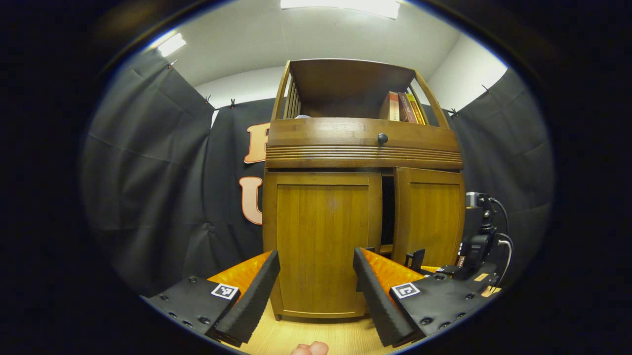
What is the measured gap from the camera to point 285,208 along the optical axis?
1.189 feet

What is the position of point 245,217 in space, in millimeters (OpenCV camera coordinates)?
(-447, 268, 907)

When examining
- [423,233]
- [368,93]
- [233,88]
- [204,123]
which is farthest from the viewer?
[233,88]

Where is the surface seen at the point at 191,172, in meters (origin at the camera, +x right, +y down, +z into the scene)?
(-0.786, -0.052, 0.777)

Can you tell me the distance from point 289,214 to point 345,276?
9.23 inches

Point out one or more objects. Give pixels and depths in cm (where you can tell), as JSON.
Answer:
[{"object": "light wood table", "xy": [316, 338]}, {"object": "shoe cabinet", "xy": [362, 197], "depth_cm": 35.6}, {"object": "drawer", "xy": [362, 142], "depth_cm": 37.2}, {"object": "small dark knob", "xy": [383, 138], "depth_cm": 35.0}]

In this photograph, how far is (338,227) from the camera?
35.0cm

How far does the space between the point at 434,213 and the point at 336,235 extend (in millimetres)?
270

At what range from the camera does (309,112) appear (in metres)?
0.848

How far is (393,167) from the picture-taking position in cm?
35.4

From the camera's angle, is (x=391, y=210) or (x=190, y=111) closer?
(x=391, y=210)

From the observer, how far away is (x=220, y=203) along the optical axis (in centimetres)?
90.2

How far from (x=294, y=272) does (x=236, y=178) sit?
810mm

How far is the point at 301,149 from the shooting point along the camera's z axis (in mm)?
378

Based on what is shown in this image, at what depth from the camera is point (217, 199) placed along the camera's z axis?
2.928 feet

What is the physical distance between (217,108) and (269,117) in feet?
2.092

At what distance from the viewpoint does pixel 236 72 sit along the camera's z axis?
1379mm

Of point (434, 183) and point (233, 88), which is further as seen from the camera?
point (233, 88)
